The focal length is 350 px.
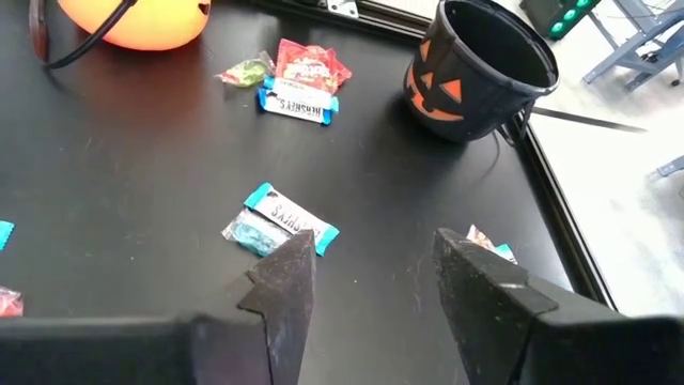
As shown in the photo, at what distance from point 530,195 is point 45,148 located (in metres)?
0.58

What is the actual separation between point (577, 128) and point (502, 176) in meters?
2.39

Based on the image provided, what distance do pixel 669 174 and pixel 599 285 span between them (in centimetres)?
293.9

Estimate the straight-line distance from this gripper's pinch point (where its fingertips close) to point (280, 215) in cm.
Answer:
24.6

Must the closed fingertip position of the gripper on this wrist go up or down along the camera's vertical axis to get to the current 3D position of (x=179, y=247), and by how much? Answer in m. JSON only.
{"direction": "down", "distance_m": 0.031}

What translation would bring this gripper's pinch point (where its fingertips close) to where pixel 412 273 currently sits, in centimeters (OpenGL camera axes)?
(6.7, -7.0, -26.4)

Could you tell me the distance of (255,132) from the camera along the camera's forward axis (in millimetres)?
393

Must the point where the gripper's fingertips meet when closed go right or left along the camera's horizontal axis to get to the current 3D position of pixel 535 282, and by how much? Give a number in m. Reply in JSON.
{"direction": "right", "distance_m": 0.029}

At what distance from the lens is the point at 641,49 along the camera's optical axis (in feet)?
9.61

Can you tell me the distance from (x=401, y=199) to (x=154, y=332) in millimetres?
394

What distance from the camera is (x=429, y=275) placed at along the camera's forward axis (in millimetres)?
378

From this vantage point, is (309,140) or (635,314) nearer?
(309,140)

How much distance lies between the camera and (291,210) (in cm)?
35.1

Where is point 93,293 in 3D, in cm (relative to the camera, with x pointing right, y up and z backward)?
(-18.8, -7.9, -26.3)

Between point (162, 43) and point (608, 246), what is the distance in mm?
2281

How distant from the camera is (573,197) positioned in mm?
1982

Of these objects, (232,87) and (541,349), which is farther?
(232,87)

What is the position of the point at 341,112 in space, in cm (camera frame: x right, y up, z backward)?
(0.2, 10.2, -45.6)

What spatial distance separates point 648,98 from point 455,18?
3.71 metres

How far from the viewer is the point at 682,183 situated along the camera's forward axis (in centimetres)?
251.7

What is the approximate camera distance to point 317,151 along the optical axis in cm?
41.0

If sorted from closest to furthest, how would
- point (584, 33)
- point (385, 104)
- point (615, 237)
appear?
point (385, 104) → point (615, 237) → point (584, 33)

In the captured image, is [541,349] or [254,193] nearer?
[541,349]

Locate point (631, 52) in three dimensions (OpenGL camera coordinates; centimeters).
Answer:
(224.1, 105.8, -265.4)

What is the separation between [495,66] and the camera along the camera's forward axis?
0.51 metres

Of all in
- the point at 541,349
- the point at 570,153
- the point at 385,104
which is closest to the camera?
the point at 541,349

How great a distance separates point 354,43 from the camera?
0.55m
